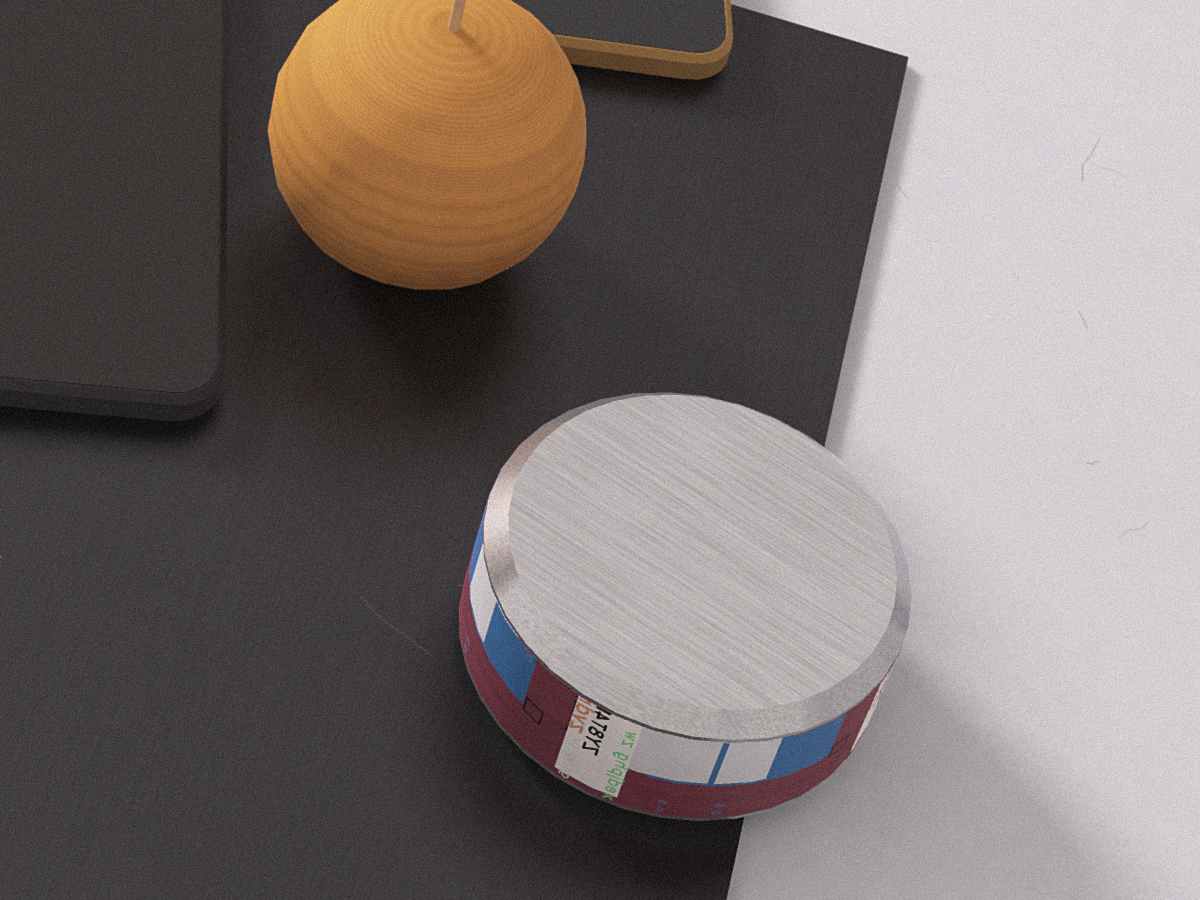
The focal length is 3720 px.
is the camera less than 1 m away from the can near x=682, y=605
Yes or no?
yes
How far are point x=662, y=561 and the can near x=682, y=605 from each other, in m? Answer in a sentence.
The estimated distance from the can near x=682, y=605 to point x=662, y=561 is 0.01 m.
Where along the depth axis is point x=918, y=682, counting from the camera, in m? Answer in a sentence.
From the viewpoint of this photo, point x=918, y=682 is 0.76 m away.
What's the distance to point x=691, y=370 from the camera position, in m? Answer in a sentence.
As far as I can tell, point x=691, y=370 is 0.79 m from the camera.
